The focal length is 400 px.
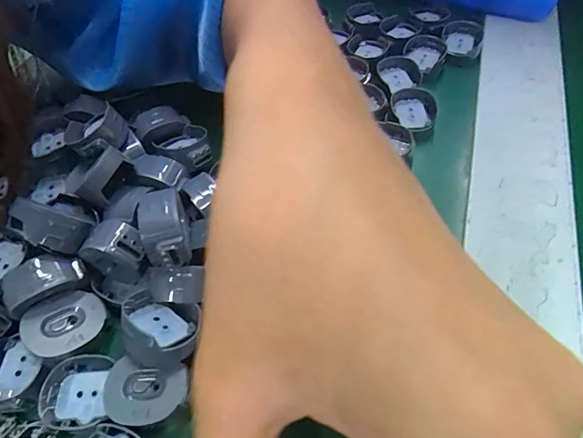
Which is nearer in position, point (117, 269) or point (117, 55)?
point (117, 269)

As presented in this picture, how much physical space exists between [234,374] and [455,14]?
272mm

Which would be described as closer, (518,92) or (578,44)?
(518,92)

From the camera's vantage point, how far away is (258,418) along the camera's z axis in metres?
0.08

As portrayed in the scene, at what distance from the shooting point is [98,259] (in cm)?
15.5

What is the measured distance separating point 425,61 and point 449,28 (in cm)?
3.5

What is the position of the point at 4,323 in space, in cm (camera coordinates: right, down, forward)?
(-11.1, 4.1, 15.5)

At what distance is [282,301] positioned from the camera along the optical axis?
0.238 feet

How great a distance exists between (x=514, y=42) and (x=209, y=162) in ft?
0.71

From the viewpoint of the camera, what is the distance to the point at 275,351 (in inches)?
2.92

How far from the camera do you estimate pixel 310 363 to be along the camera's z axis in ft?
0.23

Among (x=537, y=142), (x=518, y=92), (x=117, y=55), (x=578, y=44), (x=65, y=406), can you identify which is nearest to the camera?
(x=65, y=406)

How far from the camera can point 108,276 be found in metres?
0.17

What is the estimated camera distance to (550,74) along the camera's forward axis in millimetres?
245

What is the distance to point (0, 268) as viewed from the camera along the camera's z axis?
0.16 metres

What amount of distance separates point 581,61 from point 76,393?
47.7 centimetres

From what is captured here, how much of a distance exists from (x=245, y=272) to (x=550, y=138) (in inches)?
8.27

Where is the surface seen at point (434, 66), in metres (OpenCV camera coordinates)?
(0.088, -0.094, 0.245)

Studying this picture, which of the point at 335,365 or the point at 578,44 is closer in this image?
the point at 335,365

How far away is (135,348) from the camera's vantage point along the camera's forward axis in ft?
0.47

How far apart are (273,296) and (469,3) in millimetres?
298

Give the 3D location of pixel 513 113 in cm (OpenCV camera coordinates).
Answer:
(12.7, -6.0, 22.7)

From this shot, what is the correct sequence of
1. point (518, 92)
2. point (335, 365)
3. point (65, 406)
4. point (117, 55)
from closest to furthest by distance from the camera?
point (335, 365), point (65, 406), point (117, 55), point (518, 92)
